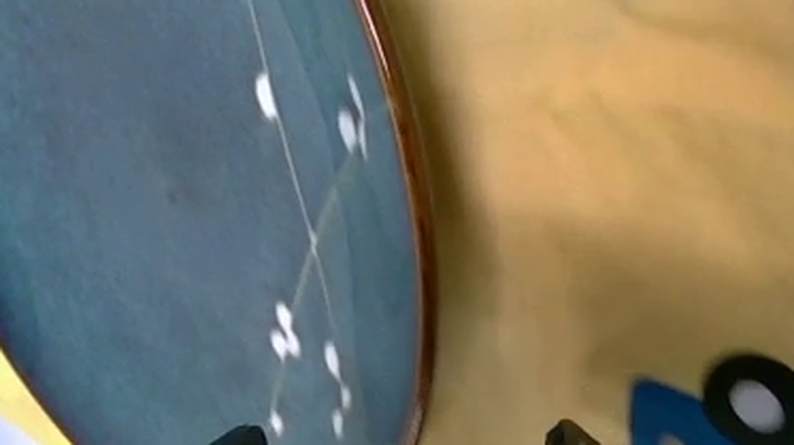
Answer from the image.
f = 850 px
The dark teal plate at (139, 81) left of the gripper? yep
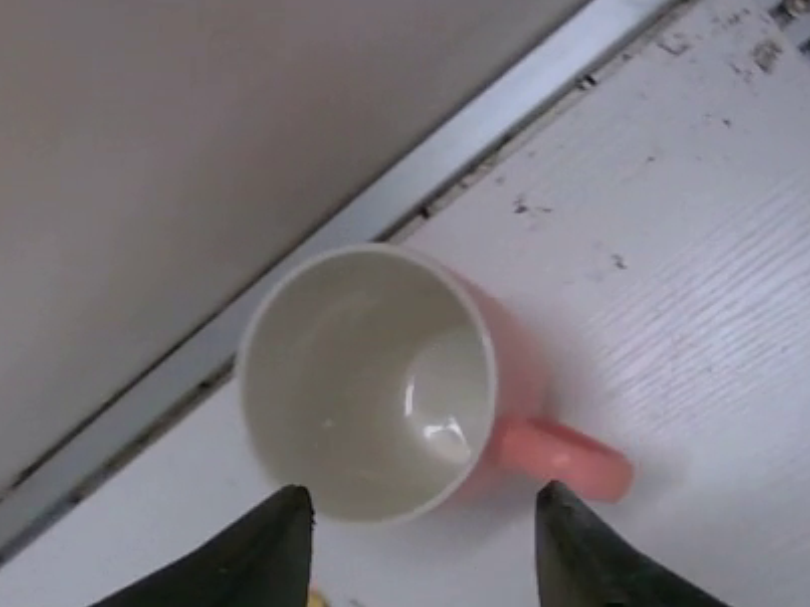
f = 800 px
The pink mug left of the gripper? yep
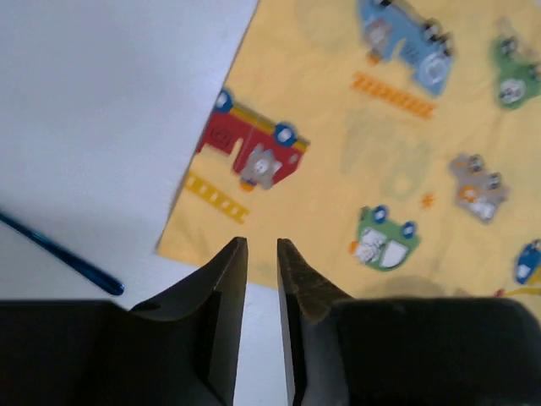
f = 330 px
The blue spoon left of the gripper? yep
